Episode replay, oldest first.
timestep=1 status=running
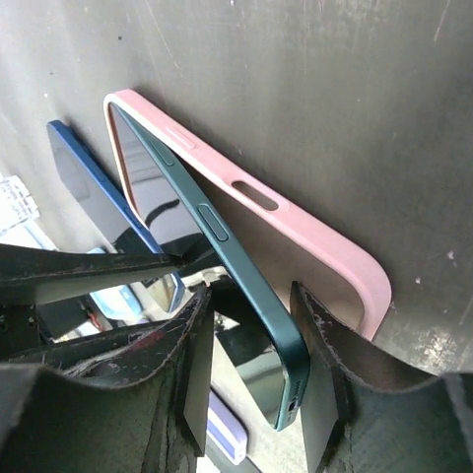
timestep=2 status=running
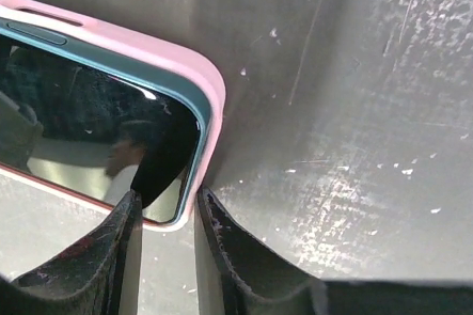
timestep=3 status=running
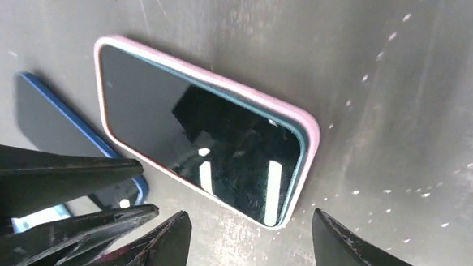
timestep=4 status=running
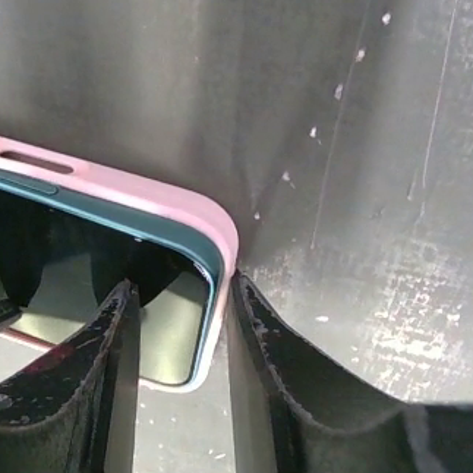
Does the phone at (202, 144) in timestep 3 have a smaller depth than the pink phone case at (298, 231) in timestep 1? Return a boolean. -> false
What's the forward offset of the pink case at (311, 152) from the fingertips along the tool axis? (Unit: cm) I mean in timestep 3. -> 3.0
